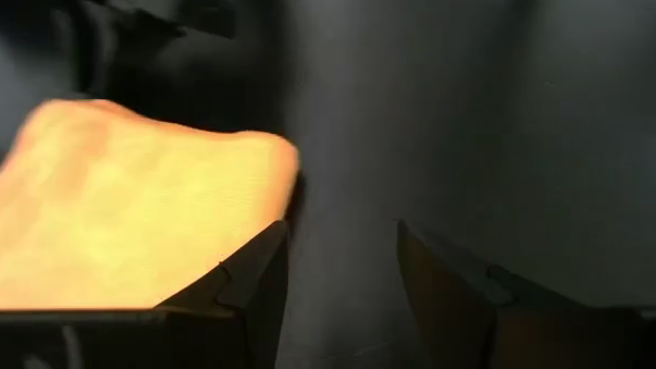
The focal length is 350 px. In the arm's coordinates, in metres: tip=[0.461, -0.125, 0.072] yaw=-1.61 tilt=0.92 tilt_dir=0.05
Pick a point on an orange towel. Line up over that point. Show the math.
Orange towel: pixel (125, 198)
Spot straight below the gripper: (350, 296)
Error right in the picture ≈ -0.133 m
Error up in the picture ≈ 0.061 m
Picture right, in the arm's axes = (cos(yaw), sin(yaw)) = (cos(-1.61), sin(-1.61)) = (-0.039, -0.999)
Picture up, in the arm's axes = (-sin(yaw), cos(yaw)) = (0.999, -0.039)
Move = error right × picture right + error up × picture up = -0.133 × (-0.039, -0.999) + 0.061 × (0.999, -0.039) = (0.066, 0.130) m
New position = tip + move = (0.461, -0.125) + (0.066, 0.130) = (0.527, 0.005) m
Length of the move = √(0.066² + 0.130²) = 0.146 m
Lined up already (within 0.02 m)? 0.146 ≥ 0.02, so no
